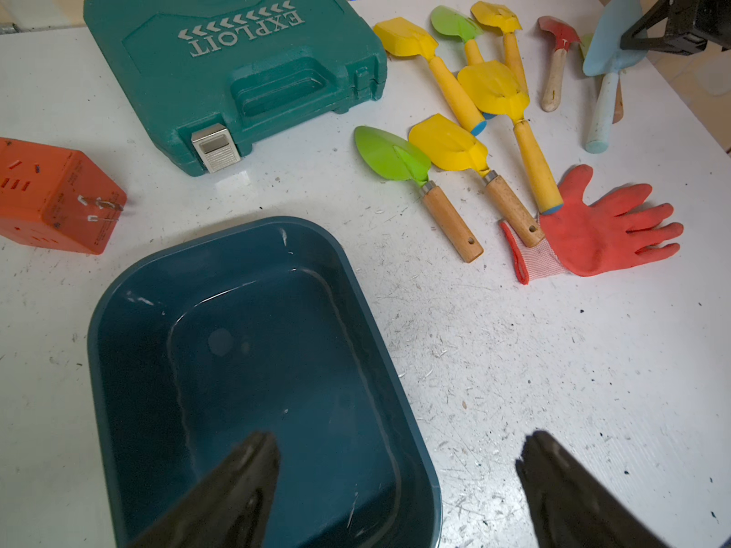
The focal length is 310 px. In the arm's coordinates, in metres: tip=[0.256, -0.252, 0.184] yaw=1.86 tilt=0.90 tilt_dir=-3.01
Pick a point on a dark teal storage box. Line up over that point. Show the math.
Dark teal storage box: at (244, 65)
Going straight down, the gripper lands at: (360, 428)
Error right in the image ≈ -0.129 m
Error up in the image ≈ 0.298 m
Image right, in the arm's axes = (cos(yaw), sin(yaw)) = (cos(1.86), sin(1.86)) = (-0.285, 0.958)
Image up, in the arm's axes = (-sin(yaw), cos(yaw)) = (-0.958, -0.285)
Move = error right × image right + error up × image up = -0.129 × (-0.285, 0.958) + 0.298 × (-0.958, -0.285) = (-0.249, -0.209) m
New position = tip + move = (0.256, -0.252) + (-0.249, -0.209) = (0.007, -0.461) m
Length of the move = √((-0.249)² + (-0.209)²) = 0.325 m
Lined up before moving (within 0.02 m)? 0.325 ≥ 0.02, so no
